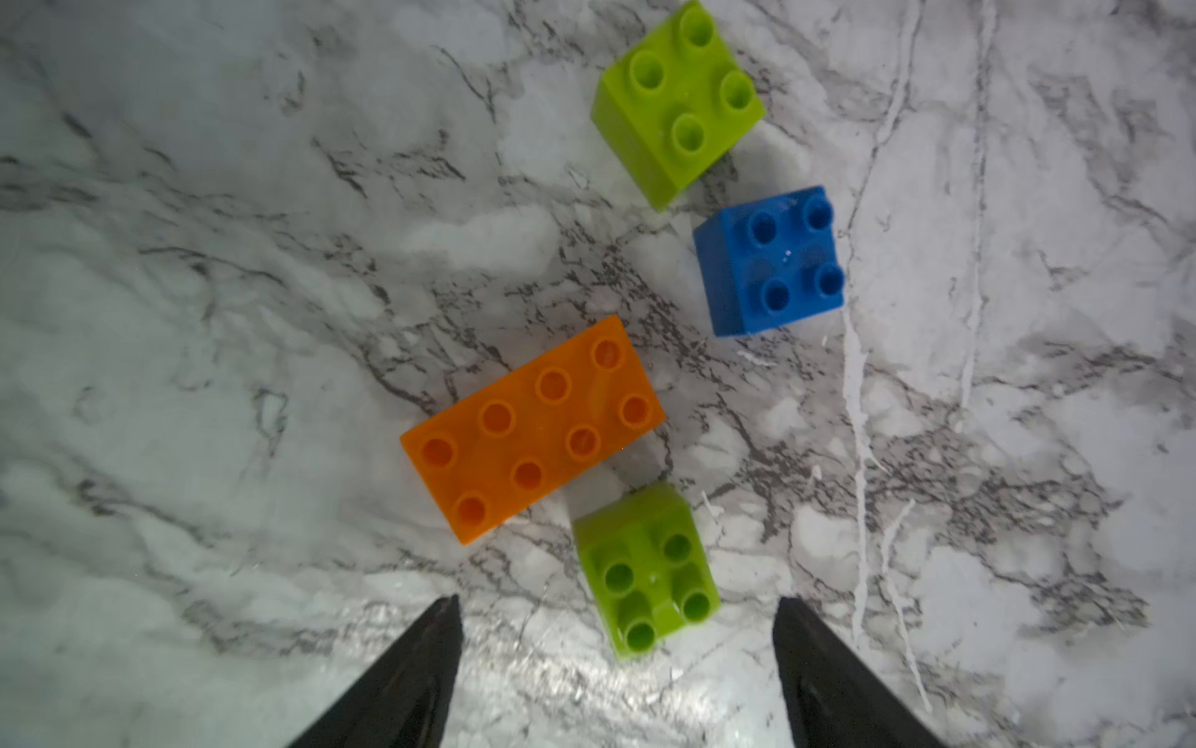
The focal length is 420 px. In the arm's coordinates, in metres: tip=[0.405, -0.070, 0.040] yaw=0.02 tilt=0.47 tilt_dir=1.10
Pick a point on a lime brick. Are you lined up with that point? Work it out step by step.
Lime brick: at (647, 569)
Where the gripper would land: (602, 594)
Error right in the image ≈ 0.012 m
Error up in the image ≈ 0.004 m
Image right, in the arm's axes = (cos(yaw), sin(yaw)) = (cos(0.02), sin(0.02)) = (1.000, 0.020)
Image up, in the arm's axes = (-sin(yaw), cos(yaw)) = (-0.020, 1.000)
Move = error right * image right + error up * image up = 0.012 * (1.000, 0.020) + 0.004 * (-0.020, 1.000) = (0.012, 0.004) m
Target = tip + move = (0.405, -0.070) + (0.012, 0.004) = (0.417, -0.066) m
Length of the move = sqrt(0.012^2 + 0.004^2) = 0.013 m
Lined up (within 0.02 m)? 0.013 < 0.02, so yes
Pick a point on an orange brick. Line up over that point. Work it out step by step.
Orange brick: at (530, 427)
Where the gripper would land: (602, 594)
Error right in the image ≈ -0.016 m
Error up in the image ≈ 0.038 m
Image right, in the arm's axes = (cos(yaw), sin(yaw)) = (cos(0.02), sin(0.02)) = (1.000, 0.020)
Image up, in the arm's axes = (-sin(yaw), cos(yaw)) = (-0.020, 1.000)
Move = error right * image right + error up * image up = -0.016 * (1.000, 0.020) + 0.038 * (-0.020, 1.000) = (-0.017, 0.038) m
Target = tip + move = (0.405, -0.070) + (-0.017, 0.038) = (0.388, -0.032) m
Length of the move = sqrt((-0.017)^2 + 0.038^2) = 0.042 m
Already lined up (within 0.02 m)? 0.042 >= 0.02, so no
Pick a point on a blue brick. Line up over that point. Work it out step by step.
Blue brick: at (770, 259)
Where the gripper would land: (602, 594)
Error right in the image ≈ 0.046 m
Error up in the image ≈ 0.079 m
Image right, in the arm's axes = (cos(yaw), sin(yaw)) = (cos(0.02), sin(0.02)) = (1.000, 0.020)
Image up, in the arm's axes = (-sin(yaw), cos(yaw)) = (-0.020, 1.000)
Move = error right * image right + error up * image up = 0.046 * (1.000, 0.020) + 0.079 * (-0.020, 1.000) = (0.044, 0.080) m
Target = tip + move = (0.405, -0.070) + (0.044, 0.080) = (0.449, 0.010) m
Length of the move = sqrt(0.044^2 + 0.080^2) = 0.091 m
Already lined up (within 0.02 m)? 0.091 >= 0.02, so no
